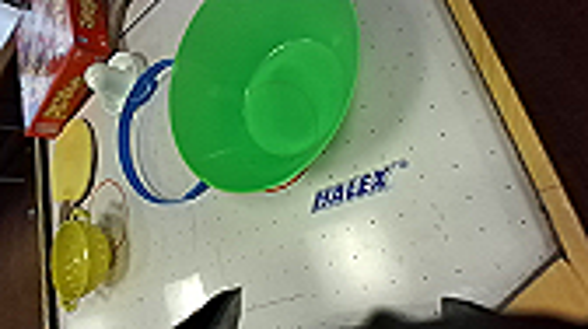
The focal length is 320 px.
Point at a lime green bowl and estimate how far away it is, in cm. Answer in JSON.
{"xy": [264, 71], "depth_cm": 35.9}
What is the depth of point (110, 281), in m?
0.513
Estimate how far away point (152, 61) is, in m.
0.504
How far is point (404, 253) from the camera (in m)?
0.259
